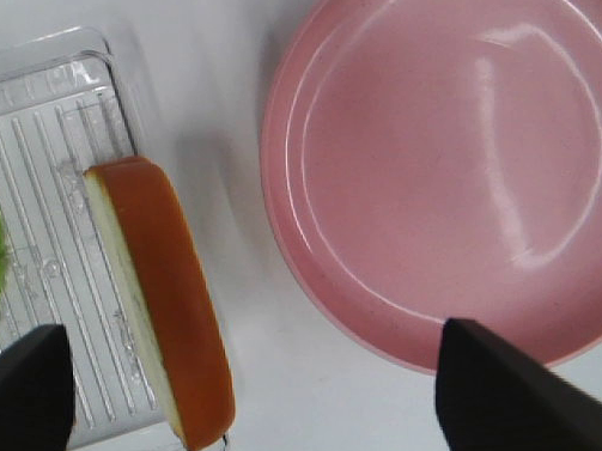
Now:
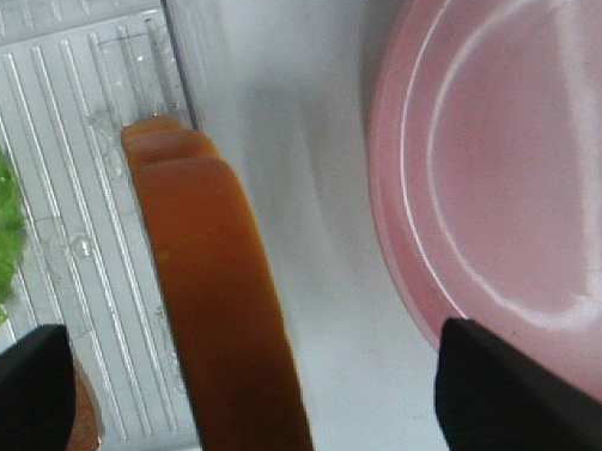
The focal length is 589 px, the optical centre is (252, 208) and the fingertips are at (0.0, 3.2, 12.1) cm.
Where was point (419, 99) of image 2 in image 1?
[296, 134]
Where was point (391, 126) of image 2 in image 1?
[277, 151]
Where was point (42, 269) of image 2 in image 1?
[21, 289]
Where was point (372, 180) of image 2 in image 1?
[266, 194]
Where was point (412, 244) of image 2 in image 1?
[301, 241]
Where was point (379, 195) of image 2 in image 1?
[272, 204]
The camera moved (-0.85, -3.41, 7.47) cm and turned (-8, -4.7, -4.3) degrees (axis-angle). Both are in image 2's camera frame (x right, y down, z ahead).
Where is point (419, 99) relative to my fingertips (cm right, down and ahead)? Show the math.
In image 1: (296, 134)
Lens distortion: small
Without the rotation = (296, 134) rotated by (8, 4.7, 4.3) degrees = (356, 53)
Parallax in x = 356 - 419 = -63 px
Pixels from centre = 356 - 252 = 104 px
Depth = (focal length * move right - pixels from centre * move ahead) / parallax = (589 * (-0.85) - 104 * 7.47) / (-63) = (-500.65 - 776.88) / (-63) = -1277.53 / (-63) = 20.3 cm
Right of the camera = (x - centre x) * depth / focal length = (419 - 252) * 20.3 / 589 = 5.8 cm
Down from the camera = (y - centre y) * depth / focal length = (99 - 208) * 20.3 / 589 = -3.8 cm
Offset = (right, down, depth) - fingertips = (5.8, -3.8, 20.3) - (0.0, 3.2, 12.1) = (5.8, -7.0, 8.2) cm
Between the fingers? no
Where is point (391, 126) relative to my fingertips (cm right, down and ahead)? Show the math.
In image 1: (277, 151)
Lens distortion: small
Without the rotation = (277, 151) rotated by (8, 4.7, 4.3) degrees = (334, 70)
Parallax in x = 334 - 391 = -57 px
Pixels from centre = 334 - 252 = 82 px
Depth = (focal length * move right - pixels from centre * move ahead) / parallax = (589 * (-0.85) - 82 * 7.47) / (-57) = (-500.65 - 612.54) / (-57) = -1113.19 / (-57) = 19.5 cm
Right of the camera = (x - centre x) * depth / focal length = (391 - 252) * 19.5 / 589 = 4.6 cm
Down from the camera = (y - centre y) * depth / focal length = (126 - 208) * 19.5 / 589 = -2.7 cm
Offset = (right, down, depth) - fingertips = (4.6, -2.7, 19.5) - (0.0, 3.2, 12.1) = (4.6, -5.9, 7.4) cm
Between the fingers? no
